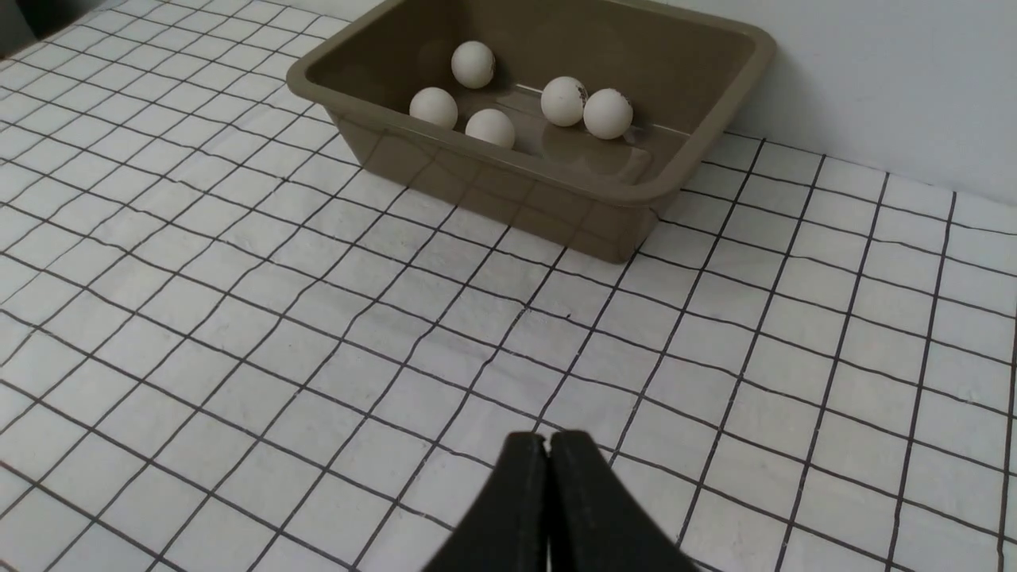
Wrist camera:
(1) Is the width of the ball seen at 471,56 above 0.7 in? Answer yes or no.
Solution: Yes.
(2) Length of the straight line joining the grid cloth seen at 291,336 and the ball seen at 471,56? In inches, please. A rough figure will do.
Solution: 12 in.
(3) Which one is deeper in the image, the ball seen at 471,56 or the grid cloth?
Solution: The ball.
